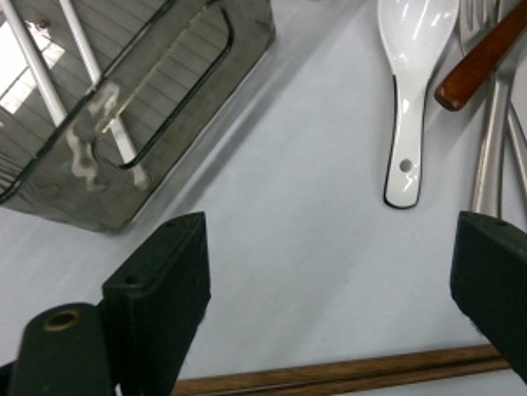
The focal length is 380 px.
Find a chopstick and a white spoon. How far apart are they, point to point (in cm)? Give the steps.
Chopstick: at (288, 384), depth ≈ 17.6 cm
White spoon: at (416, 21), depth ≈ 20.2 cm
Offset in the image plane ≈ 19.4 cm
Depth offset = 20.2 - 17.6 = 2.6 cm
Straight-line distance = sqrt(offset in the image plane^2 + depth offset^2) = sqrt(19.4^2 + 2.6^2) = 19.6 cm
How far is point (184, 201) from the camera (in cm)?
20.1
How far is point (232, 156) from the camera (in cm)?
20.5
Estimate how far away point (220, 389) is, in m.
0.177
